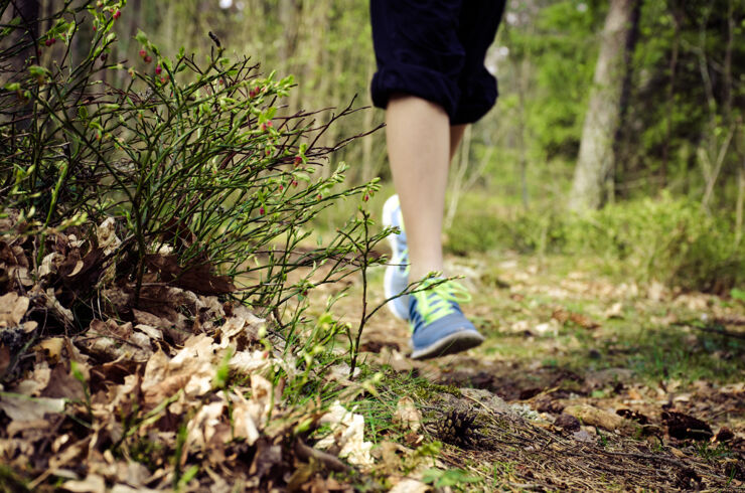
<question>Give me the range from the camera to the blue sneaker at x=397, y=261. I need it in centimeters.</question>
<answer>About 139.3 centimeters.</answer>
